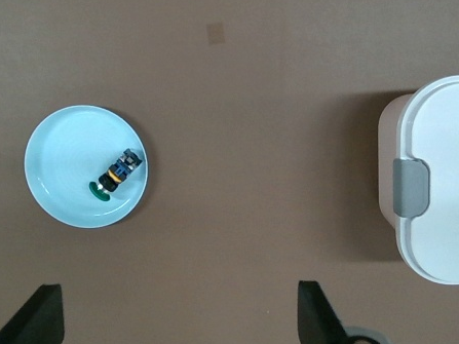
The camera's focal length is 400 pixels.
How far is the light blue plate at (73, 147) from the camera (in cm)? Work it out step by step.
Actual size: about 18.3 cm
Opposite edges: (25, 166), (147, 166)
Size in the image = 147 - 25 = 122 px
Depth = focal length * actual size / size in the image = 400 * 18.3 / 122 = 60.0 cm
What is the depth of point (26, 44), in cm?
58.5
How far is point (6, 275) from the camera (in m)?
0.632
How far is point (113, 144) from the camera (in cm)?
59.6
